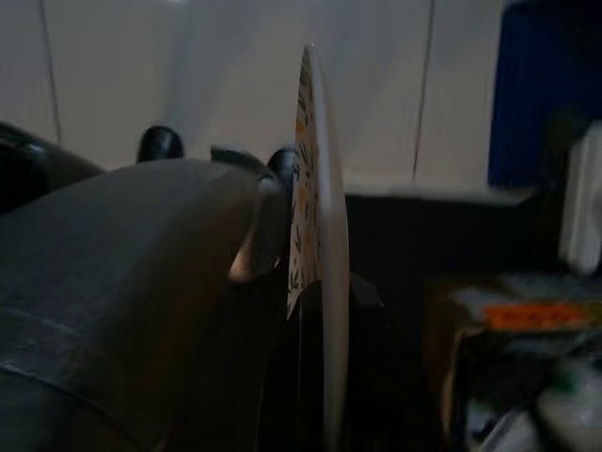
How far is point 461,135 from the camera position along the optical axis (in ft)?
2.062

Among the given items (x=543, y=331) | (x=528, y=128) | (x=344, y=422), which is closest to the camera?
(x=344, y=422)

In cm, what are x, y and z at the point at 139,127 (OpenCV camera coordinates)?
(-26.6, -15.4, 63.3)

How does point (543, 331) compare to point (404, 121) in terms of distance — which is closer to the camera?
point (543, 331)

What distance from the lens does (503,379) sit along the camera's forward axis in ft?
1.576

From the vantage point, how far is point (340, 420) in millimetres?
67

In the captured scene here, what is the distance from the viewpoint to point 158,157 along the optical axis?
625 millimetres

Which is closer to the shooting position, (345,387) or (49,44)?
(345,387)

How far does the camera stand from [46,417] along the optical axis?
13.0cm

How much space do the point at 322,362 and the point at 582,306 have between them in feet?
1.747

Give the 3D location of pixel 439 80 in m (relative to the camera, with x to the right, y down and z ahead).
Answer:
(0.227, -0.227, 0.618)

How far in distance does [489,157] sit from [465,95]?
109mm

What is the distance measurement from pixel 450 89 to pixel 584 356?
1.377 ft

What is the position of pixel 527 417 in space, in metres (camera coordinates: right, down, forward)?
(0.288, 0.249, 0.481)

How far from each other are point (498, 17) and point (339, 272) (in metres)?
0.673

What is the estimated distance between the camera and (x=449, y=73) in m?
0.615

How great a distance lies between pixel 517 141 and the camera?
606mm

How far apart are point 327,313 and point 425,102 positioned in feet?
2.047

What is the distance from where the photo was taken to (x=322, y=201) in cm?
7.9

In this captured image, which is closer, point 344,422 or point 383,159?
point 344,422

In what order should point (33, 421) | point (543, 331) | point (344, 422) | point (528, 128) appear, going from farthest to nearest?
point (528, 128)
point (543, 331)
point (33, 421)
point (344, 422)

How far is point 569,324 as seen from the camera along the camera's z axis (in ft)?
1.482

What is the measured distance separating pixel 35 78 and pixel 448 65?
675mm
